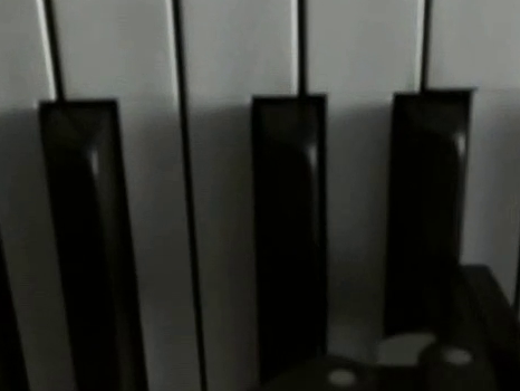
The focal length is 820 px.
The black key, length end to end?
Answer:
The physical length of the black key comes to roughly 49 mm.
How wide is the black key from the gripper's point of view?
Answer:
From the image, the width of the black key is estimated at 15 mm.
